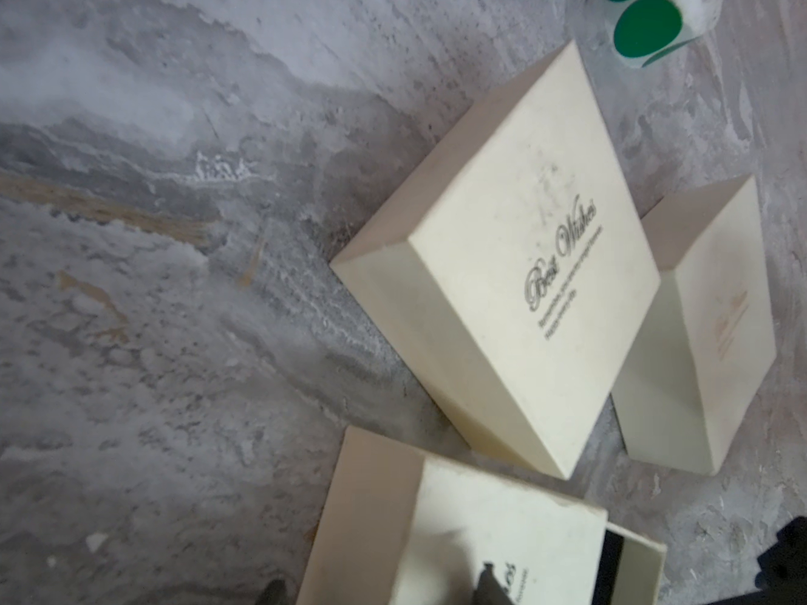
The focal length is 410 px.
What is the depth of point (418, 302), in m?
0.095
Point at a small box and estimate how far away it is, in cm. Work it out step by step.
Location: (700, 359)
Edges: (677, 468), (728, 181)
Size in pixels = sqrt((728 - 677)^2 + (468 - 181)^2) = 291 px
Real size ≈ 12.2 cm
Depth = focal length * real size / size in pixels = 410 * 12.2 / 291 = 17.2 cm
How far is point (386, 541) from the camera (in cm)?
8.8
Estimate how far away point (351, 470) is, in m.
0.107
